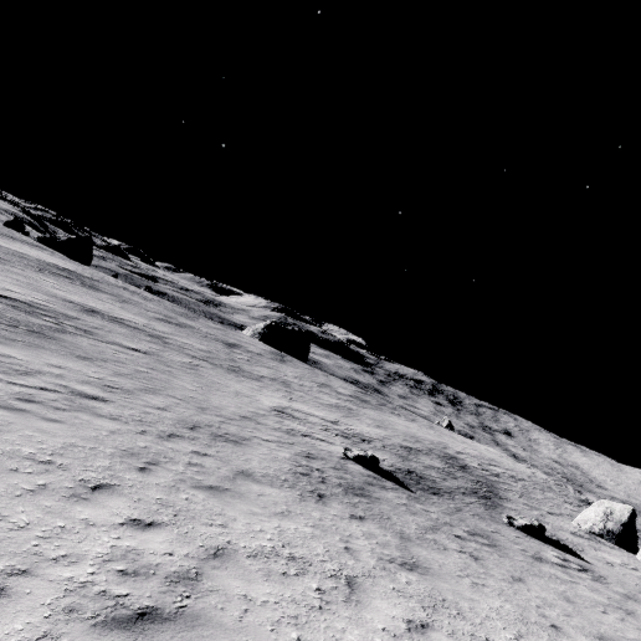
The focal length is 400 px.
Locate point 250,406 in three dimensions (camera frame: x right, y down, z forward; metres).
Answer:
(-3.33, 4.05, 18.52)

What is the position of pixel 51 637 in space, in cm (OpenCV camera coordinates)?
(-218, 257, 318)

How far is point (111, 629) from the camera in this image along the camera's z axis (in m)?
3.51

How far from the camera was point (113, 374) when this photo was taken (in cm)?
1365

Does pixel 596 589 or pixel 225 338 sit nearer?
pixel 596 589

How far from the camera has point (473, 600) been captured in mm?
7697

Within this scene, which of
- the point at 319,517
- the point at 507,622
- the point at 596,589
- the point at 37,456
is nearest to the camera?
the point at 37,456

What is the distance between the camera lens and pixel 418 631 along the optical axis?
223 inches

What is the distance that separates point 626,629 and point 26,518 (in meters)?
12.2

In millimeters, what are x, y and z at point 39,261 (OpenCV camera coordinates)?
(-32449, -6684, 43557)

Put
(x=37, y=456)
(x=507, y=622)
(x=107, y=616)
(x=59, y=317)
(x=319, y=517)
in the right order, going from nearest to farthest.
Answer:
(x=107, y=616) < (x=37, y=456) < (x=507, y=622) < (x=319, y=517) < (x=59, y=317)

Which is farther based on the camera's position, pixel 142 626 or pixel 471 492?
pixel 471 492

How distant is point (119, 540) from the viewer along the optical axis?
16.2ft

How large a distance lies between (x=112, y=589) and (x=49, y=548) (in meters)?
0.91

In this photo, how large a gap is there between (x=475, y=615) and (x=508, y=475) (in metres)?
29.1

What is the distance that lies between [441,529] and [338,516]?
4.26 meters

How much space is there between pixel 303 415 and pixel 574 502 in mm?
23500

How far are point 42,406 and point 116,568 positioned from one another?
551cm

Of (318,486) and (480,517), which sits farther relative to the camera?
(480,517)

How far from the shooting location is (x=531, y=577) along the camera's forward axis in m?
10.8

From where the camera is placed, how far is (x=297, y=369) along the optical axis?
163ft

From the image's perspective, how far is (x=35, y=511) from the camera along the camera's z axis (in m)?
4.81

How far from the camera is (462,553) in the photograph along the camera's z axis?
34.4ft
